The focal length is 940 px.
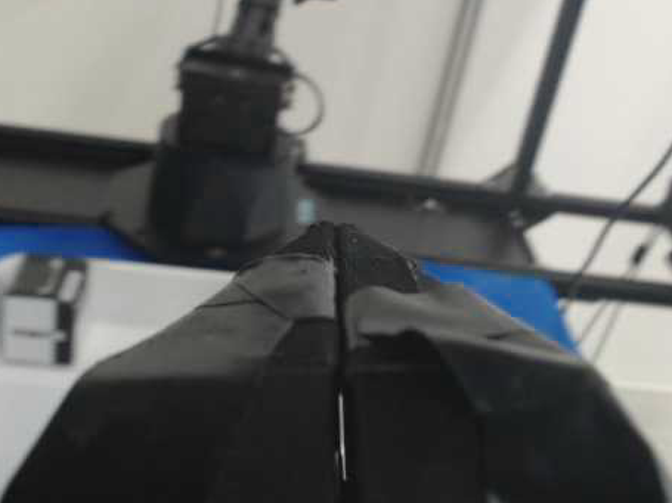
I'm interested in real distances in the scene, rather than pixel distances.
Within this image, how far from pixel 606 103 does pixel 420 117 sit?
1.125 feet

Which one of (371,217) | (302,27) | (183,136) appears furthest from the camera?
(302,27)

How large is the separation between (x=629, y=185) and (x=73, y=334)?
4.248 feet

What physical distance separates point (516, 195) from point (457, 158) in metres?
0.62

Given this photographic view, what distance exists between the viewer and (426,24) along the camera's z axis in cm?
147.5

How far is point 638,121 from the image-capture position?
5.423 feet

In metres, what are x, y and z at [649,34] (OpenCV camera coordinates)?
(0.531, -0.368, 1.575)

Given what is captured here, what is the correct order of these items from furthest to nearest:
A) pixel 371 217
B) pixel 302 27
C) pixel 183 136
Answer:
pixel 302 27 → pixel 371 217 → pixel 183 136

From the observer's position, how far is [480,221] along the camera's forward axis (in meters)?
0.96

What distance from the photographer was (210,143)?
2.628ft

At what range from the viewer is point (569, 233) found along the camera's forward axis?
1763 mm

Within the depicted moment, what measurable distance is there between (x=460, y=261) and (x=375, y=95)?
711mm

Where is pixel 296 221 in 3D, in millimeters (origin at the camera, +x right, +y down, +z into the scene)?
(-37, -27, 866)

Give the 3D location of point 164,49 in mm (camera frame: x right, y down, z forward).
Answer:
(-271, -320, 1485)

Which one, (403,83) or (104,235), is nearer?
(104,235)

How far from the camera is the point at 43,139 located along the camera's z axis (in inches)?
36.62

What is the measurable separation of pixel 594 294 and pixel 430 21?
2.370 ft

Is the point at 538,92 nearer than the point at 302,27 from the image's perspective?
Yes

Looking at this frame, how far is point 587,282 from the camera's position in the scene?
0.88 metres

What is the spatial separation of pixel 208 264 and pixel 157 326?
8.1 cm

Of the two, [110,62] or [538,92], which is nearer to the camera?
[538,92]

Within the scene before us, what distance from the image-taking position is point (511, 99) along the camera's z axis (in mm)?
1558

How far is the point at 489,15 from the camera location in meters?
1.48
